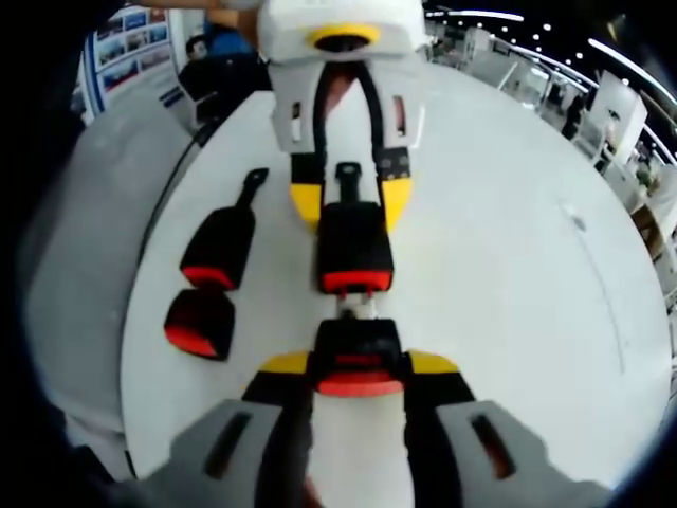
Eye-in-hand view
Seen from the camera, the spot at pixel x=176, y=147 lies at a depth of 24.8cm.
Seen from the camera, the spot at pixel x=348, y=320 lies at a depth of 12.8cm.
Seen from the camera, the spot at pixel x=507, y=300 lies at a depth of 15.7cm.
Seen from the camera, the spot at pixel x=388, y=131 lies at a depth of 11.6cm.
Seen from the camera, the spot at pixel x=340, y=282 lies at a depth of 14.3cm.
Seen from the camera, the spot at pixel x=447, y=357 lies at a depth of 13.5cm.
